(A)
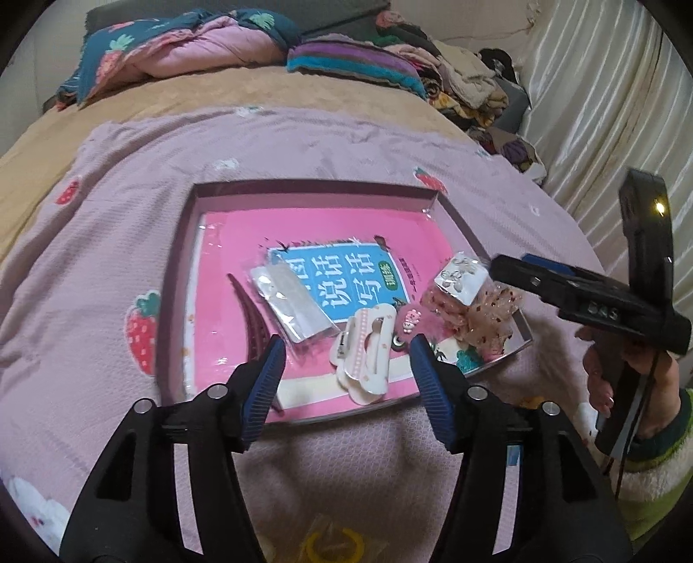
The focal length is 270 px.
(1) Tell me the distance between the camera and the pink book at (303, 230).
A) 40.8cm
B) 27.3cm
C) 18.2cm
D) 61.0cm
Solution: B
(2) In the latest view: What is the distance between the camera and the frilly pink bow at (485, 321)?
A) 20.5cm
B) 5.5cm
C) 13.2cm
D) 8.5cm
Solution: A
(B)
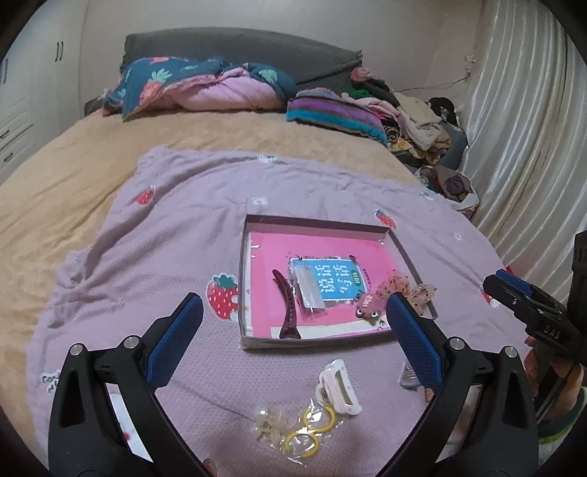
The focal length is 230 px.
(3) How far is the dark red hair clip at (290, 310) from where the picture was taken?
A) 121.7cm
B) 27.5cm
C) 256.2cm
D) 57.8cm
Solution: B
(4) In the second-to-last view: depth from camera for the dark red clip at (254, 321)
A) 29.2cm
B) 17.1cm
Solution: B
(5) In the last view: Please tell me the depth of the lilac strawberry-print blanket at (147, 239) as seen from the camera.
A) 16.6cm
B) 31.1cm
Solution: B
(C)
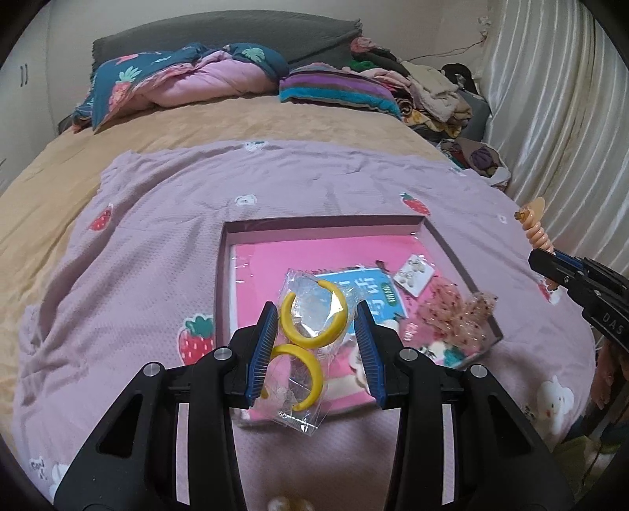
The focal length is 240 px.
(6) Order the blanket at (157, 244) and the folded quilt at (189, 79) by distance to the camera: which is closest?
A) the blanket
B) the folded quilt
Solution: A
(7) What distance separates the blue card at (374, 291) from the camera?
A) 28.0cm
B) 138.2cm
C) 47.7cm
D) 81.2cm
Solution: A
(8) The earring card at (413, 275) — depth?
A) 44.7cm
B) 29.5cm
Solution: B
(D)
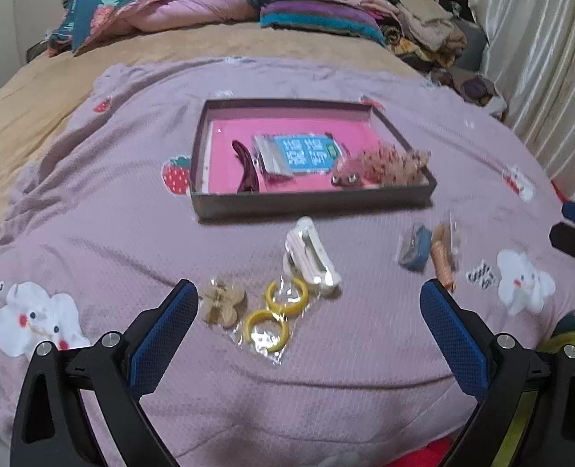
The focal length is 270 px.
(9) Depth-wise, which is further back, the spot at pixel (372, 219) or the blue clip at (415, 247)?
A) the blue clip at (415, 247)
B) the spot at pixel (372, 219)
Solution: B
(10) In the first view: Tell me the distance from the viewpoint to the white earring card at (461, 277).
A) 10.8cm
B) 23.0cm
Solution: B
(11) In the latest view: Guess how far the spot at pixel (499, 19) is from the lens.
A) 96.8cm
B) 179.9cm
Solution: A
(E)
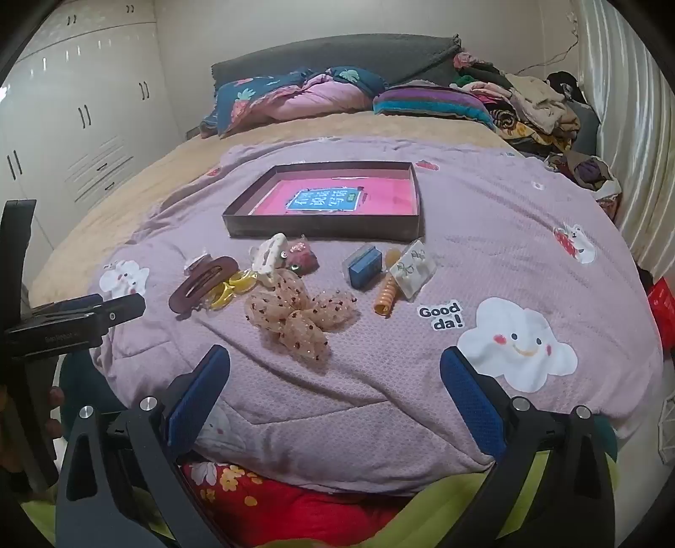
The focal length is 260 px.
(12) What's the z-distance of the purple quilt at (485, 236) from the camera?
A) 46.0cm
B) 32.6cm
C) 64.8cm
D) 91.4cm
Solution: B
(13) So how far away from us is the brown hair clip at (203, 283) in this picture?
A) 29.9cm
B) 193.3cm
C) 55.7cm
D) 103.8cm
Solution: A
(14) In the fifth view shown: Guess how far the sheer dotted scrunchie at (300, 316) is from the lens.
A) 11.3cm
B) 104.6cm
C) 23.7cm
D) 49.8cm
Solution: C
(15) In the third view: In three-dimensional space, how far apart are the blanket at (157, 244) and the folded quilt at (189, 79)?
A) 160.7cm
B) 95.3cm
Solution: B
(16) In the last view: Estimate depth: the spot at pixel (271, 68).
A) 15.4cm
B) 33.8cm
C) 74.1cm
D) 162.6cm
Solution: D
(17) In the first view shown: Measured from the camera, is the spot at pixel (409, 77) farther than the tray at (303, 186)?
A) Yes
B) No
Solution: A
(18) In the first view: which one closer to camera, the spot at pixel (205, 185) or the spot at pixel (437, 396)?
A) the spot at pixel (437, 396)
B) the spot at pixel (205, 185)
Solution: A
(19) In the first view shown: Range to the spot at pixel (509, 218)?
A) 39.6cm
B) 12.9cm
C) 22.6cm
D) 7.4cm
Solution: A
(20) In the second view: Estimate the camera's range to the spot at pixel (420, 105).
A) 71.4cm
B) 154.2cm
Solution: B
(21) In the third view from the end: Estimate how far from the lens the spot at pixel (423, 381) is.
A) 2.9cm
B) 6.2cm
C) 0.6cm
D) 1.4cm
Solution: B
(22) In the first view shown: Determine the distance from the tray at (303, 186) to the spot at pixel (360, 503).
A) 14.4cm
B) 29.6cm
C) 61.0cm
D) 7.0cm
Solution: B
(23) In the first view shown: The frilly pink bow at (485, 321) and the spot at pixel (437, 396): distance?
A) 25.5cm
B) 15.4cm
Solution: B
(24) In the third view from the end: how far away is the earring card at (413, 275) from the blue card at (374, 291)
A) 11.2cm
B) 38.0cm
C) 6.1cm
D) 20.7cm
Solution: C
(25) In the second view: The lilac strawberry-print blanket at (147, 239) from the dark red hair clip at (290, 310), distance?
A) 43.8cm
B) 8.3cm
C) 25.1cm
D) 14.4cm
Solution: C
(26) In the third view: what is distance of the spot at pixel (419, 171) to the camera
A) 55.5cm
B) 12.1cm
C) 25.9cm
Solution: A
